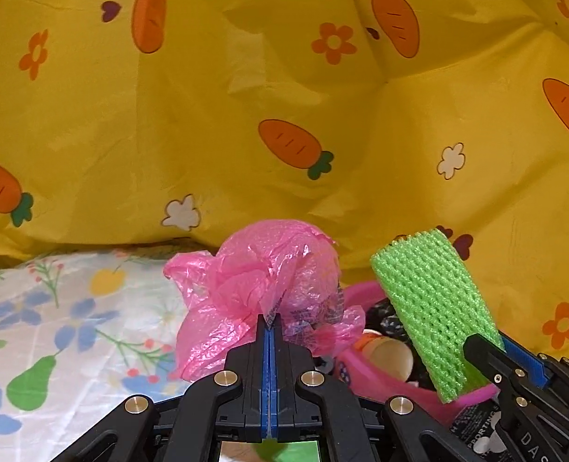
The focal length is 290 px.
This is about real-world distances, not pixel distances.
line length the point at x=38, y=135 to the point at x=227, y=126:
322 mm
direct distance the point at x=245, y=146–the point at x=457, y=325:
453 mm
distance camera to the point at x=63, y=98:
268 mm
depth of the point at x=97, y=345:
265 mm
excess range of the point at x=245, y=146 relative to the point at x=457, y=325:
354 mm
